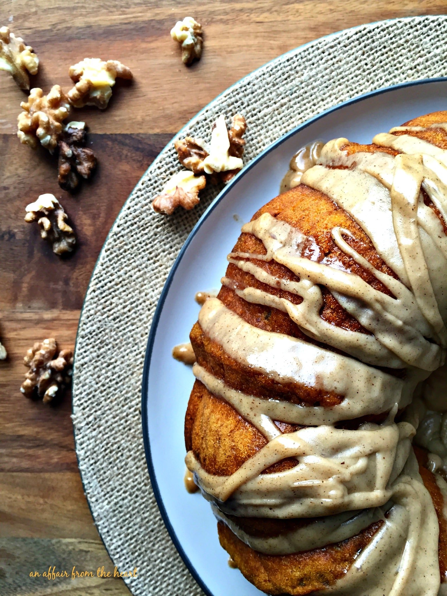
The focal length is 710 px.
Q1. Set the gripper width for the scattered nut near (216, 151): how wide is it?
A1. 1.0in

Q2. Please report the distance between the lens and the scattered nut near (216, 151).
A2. 13.5in

